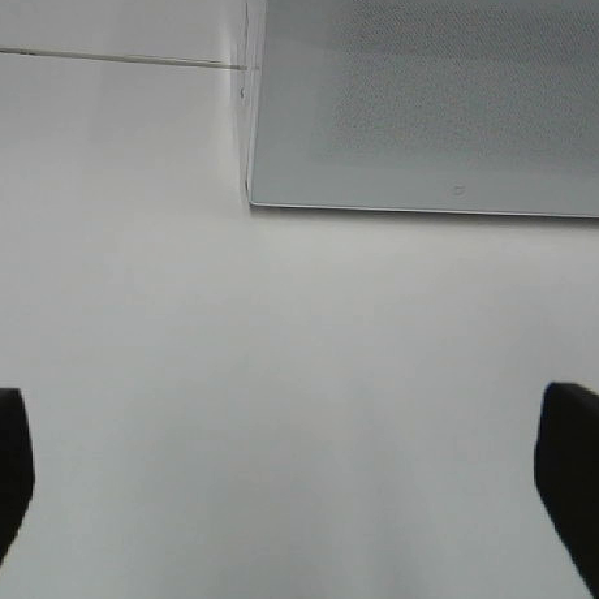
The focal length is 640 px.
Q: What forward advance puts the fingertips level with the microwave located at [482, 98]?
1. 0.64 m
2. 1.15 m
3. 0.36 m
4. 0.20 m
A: 3. 0.36 m
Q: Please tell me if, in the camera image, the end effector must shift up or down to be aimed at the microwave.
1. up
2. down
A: 1. up
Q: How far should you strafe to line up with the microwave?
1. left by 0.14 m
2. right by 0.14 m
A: 2. right by 0.14 m
